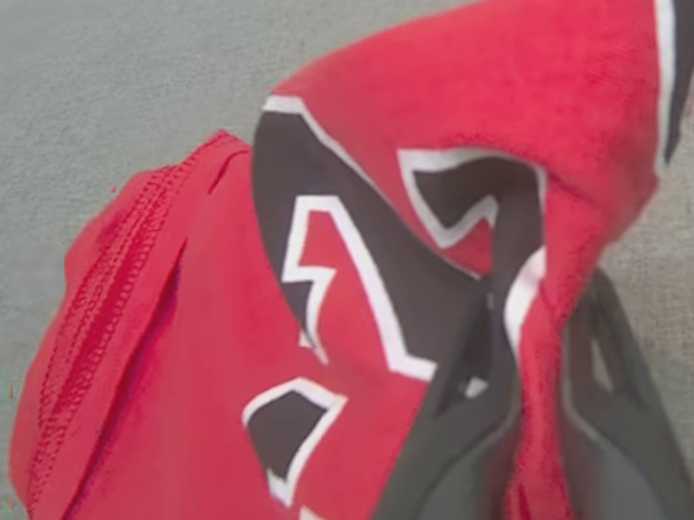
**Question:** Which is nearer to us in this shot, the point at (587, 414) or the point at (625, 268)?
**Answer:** The point at (587, 414).

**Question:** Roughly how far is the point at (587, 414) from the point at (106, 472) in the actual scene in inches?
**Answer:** About 7.2 inches.

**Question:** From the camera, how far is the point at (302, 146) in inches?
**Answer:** About 4.8 inches.

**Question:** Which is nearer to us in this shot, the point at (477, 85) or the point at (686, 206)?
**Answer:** The point at (477, 85).

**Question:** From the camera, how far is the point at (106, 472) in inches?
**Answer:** About 9.0 inches.

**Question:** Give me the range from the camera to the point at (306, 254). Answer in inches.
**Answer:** About 4.7 inches.

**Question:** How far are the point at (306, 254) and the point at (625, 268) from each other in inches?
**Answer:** About 4.5 inches.

